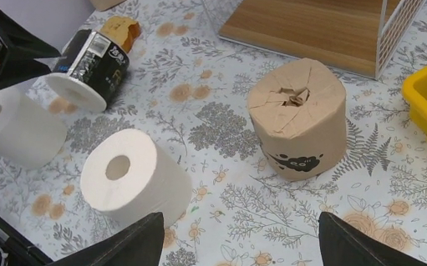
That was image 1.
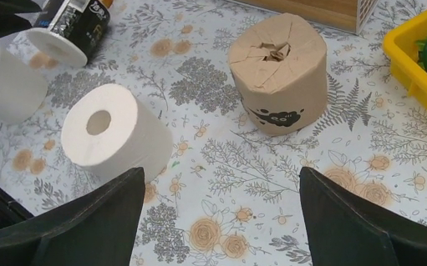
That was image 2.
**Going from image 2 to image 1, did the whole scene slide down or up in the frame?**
Down

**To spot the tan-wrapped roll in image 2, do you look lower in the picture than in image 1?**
No

